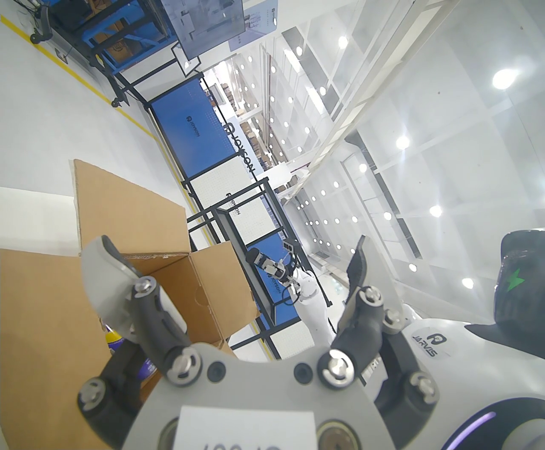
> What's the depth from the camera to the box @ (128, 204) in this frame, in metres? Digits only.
0.31
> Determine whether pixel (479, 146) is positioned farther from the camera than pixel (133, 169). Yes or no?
yes
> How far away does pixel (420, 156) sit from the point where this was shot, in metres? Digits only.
4.47
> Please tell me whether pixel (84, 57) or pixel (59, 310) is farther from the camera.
pixel (84, 57)
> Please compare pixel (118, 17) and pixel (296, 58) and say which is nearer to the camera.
pixel (118, 17)
